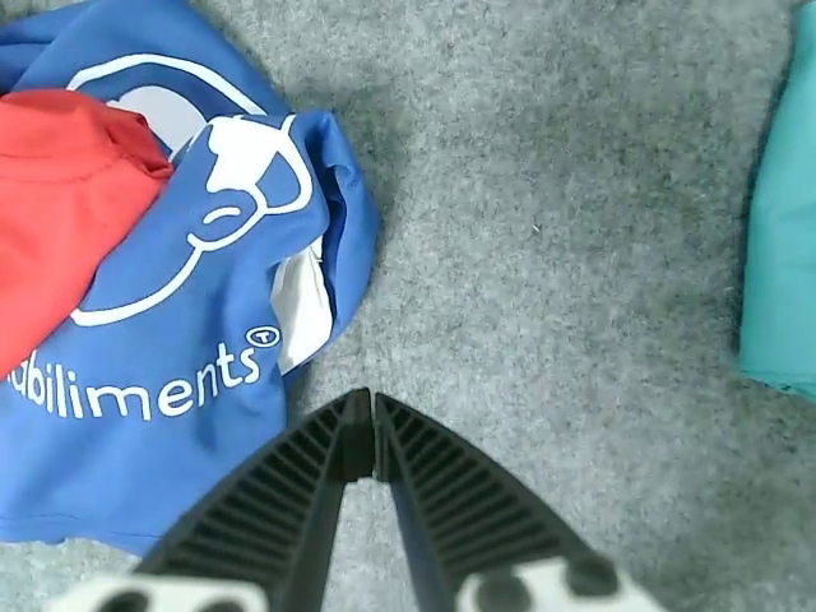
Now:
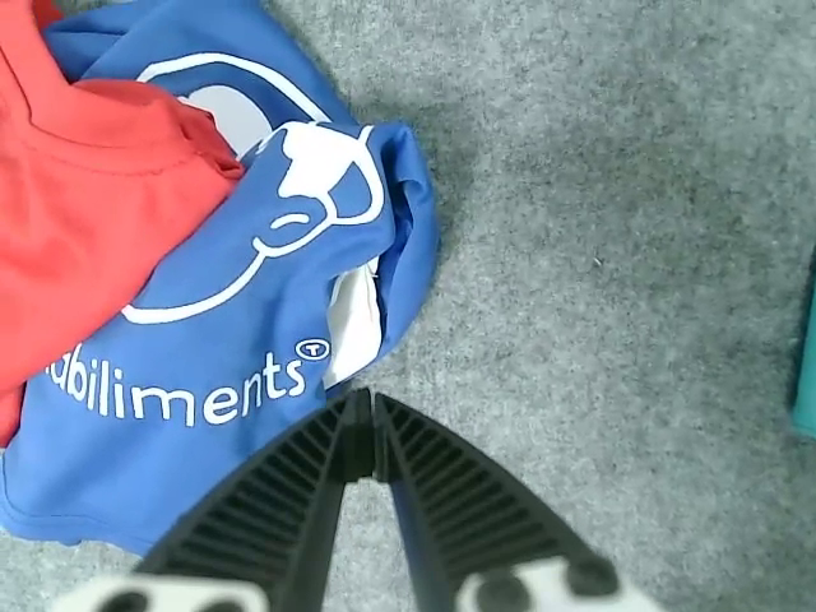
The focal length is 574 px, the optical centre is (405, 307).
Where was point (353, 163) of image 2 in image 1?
[278, 153]
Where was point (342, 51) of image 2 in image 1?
[271, 41]
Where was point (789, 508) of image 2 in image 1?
[737, 449]
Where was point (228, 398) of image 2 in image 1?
[182, 390]
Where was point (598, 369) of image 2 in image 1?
[546, 332]
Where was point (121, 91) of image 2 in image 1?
[45, 101]
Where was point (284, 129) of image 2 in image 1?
[211, 125]
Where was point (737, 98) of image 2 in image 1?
[658, 57]
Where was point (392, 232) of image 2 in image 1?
[325, 217]
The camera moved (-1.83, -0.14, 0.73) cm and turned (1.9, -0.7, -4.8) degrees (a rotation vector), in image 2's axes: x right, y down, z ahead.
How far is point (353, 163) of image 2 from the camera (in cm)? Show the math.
Same point in image 1: (278, 153)
Lens distortion: small
With the camera's turn undone = (278, 153) rotated by (-1.9, 0.7, 4.8) degrees = (299, 164)
Disparity in x = 299 − 353 = -54 px
Pixels from centre = 299 − 405 = -106 px
Depth = (focal length × move right − pixels from centre × move ahead) ÷ disparity = (574 × (-1.83) − (-106) × 0.73) ÷ (-54) = (-1050.42 − (-77.38)) ÷ (-54) = -973.04 ÷ (-54) = 18.0 cm
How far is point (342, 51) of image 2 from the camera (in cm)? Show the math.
Same point in image 1: (271, 41)
Lens distortion: small
With the camera's turn undone = (271, 41) rotated by (-1.9, 0.7, 4.8) degrees = (302, 55)
Disparity in x = 302 − 342 = -40 px
Pixels from centre = 302 − 405 = -103 px
Depth = (focal length × move right − pixels from centre × move ahead) ÷ disparity = (574 × (-1.83) − (-103) × 0.73) ÷ (-40) = (-1050.42 − (-75.19)) ÷ (-40) = -975.23 ÷ (-40) = 24.4 cm
